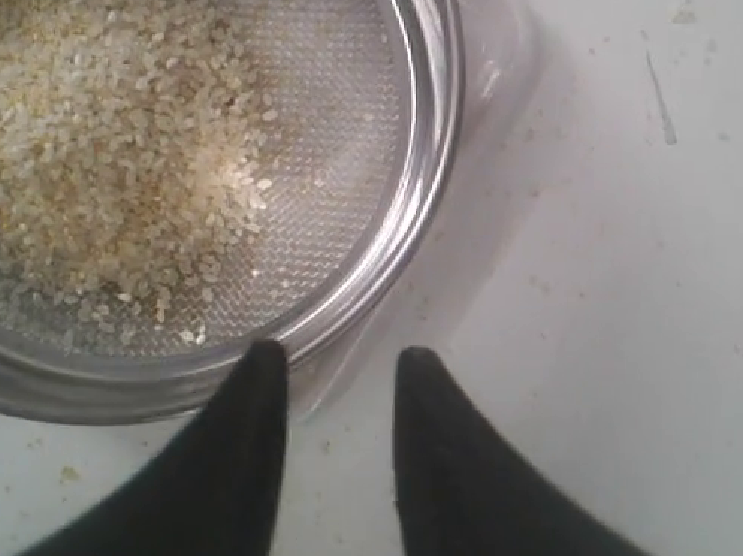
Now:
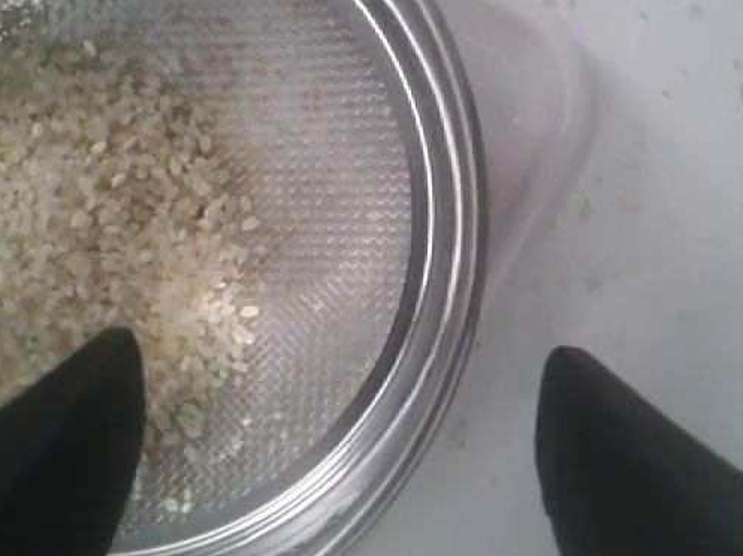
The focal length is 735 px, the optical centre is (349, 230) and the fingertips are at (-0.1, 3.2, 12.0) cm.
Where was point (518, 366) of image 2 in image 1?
[470, 259]
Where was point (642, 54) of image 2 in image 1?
[575, 22]
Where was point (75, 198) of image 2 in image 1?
[139, 69]
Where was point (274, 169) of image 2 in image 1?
[291, 75]
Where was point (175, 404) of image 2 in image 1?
[198, 253]
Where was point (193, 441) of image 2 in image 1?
[210, 285]
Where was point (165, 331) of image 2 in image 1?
[197, 187]
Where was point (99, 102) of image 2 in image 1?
[159, 6]
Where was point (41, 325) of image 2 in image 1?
[104, 161]
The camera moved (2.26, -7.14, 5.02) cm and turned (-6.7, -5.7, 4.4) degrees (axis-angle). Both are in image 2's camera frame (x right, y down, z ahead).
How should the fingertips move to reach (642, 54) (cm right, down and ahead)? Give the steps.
In image 1: (575, 22)
Lens distortion: small
With the camera's turn undone = (575, 22) rotated by (6.7, 5.7, -4.4) degrees = (648, -106)
Shift in y = -106 − 54 = -160 px
Pixels from centre = -106 − 230 = -336 px
Depth = (focal length × move down − pixels from centre × move ahead) / shift = (735 × (-7.14) − (-336) × 5.02) / (-160) = (-5247.9 − (-1686.72)) / (-160) = -3561.18 / (-160) = 22.3 cm
Right of the camera = (x − centre x) × depth / focal length = (642 − 349) × 22.3 / 735 = 8.9 cm
Down from the camera = (y − centre y) × depth / focal length = (54 − 230) × 22.3 / 735 = -5.3 cm
From the fingertips = (right, down, depth) − fingertips = (8.9, -5.3, 22.3) − (-0.1, 3.2, 12.0) = (9.0, -8.5, 10.3) cm
Between the fingers? no
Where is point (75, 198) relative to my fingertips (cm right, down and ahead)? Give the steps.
In image 1: (139, 69)
Lens distortion: small
With the camera's turn undone = (139, 69) rotated by (6.7, 5.7, -4.4) degrees = (196, -5)
Shift in y = -5 − 198 = -203 px
Pixels from centre = -5 − 230 = -235 px
Depth = (focal length × move down − pixels from centre × move ahead) / shift = (735 × (-7.14) − (-235) × 5.02) / (-203) = (-5247.9 − (-1179.7)) / (-203) = -4068.2 / (-203) = 20.0 cm
Right of the camera = (x − centre x) × depth / focal length = (75 − 349) × 20.0 / 735 = -7.5 cm
Down from the camera = (y − centre y) × depth / focal length = (198 − 230) × 20.0 / 735 = -0.9 cm
From the fingertips = (right, down, depth) − fingertips = (-7.5, -0.9, 20.0) − (-0.1, 3.2, 12.0) = (-7.4, -4.1, 8.0) cm
Between the fingers? no
